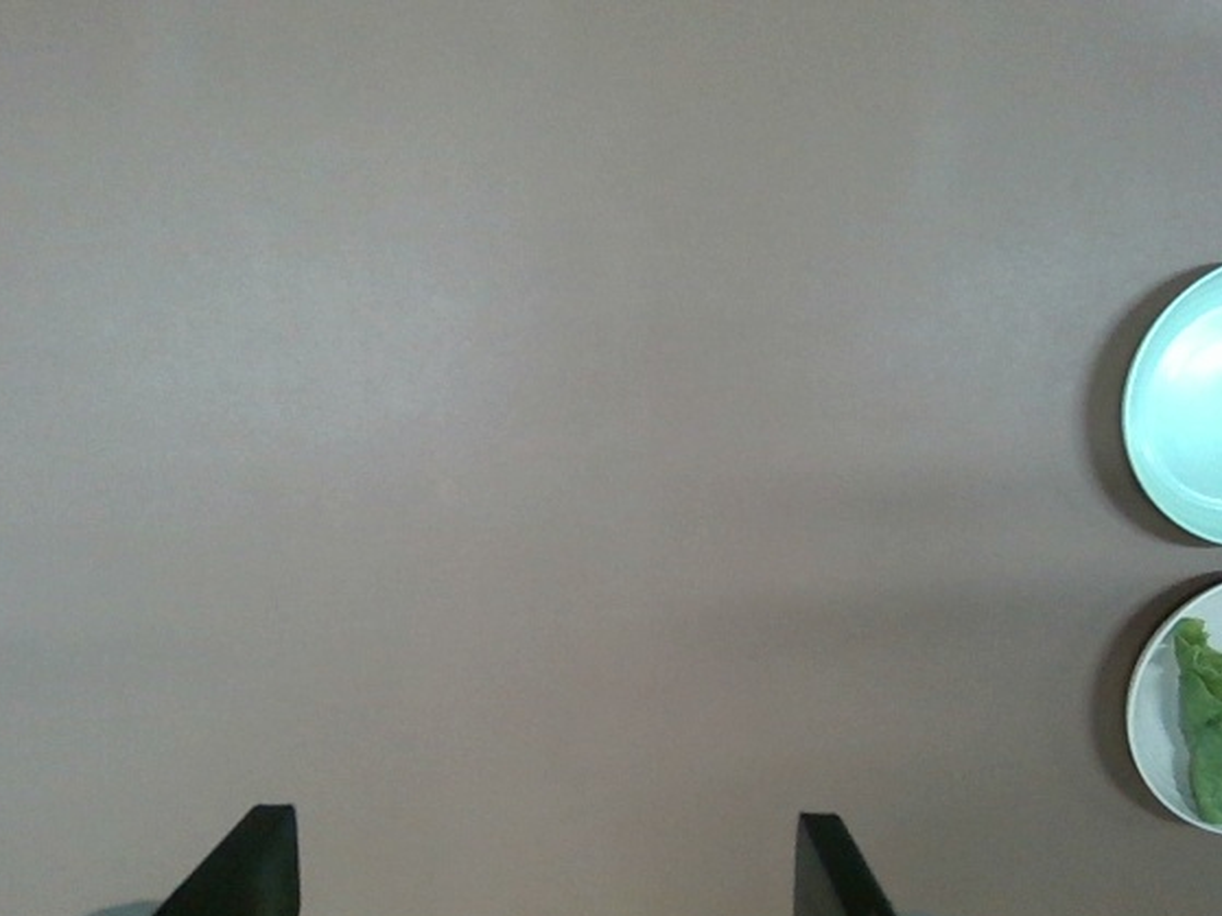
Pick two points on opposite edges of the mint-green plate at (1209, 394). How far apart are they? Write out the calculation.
Physical size ≈ 17.7 cm
Opposite edges: (1207, 276), (1207, 538)
Size in pixels = 538 − 276 = 262 px
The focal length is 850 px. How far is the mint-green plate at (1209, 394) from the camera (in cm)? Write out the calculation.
Depth = focal length × physical size / size in pixels = 850 × 17.7 / 262 = 57.4 cm
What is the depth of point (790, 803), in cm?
63.6
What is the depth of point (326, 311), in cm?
58.7
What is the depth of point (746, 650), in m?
0.620
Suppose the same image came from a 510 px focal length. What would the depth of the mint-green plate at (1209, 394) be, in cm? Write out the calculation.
Depth = focal length × physical size / size in pixels = 510 × 17.7 / 262 = 34.5 cm
